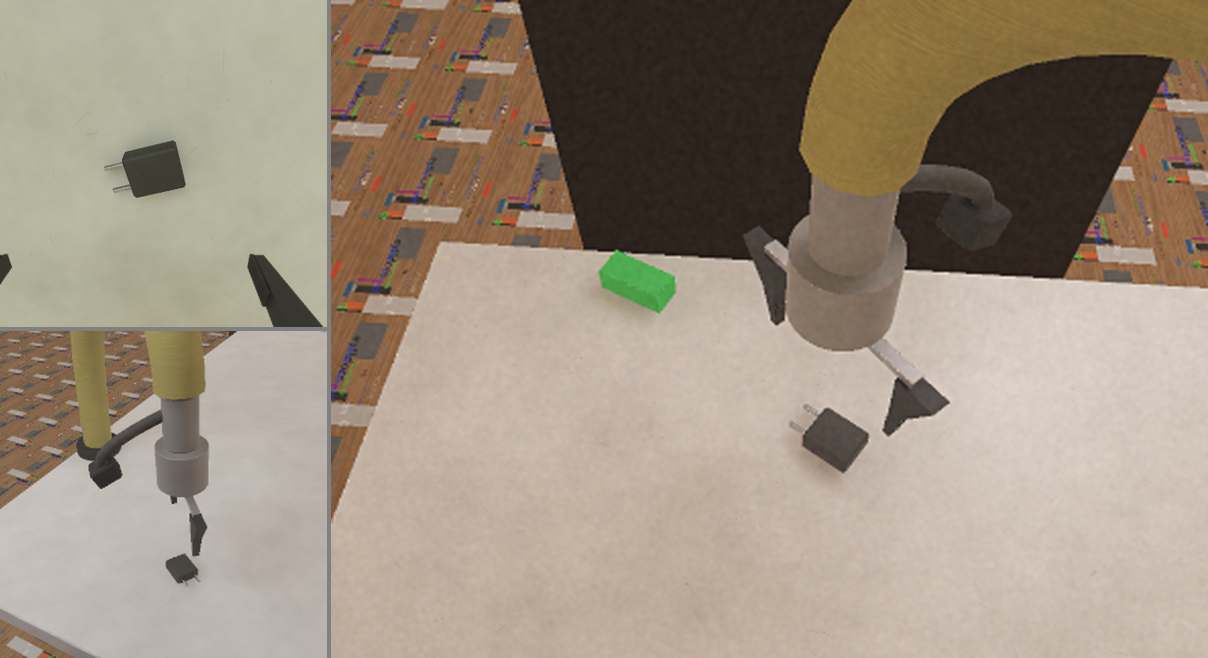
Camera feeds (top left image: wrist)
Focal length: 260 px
[request] In this image, how far are the gripper's fingertips from the plug? Use metres.
[reply] 0.077
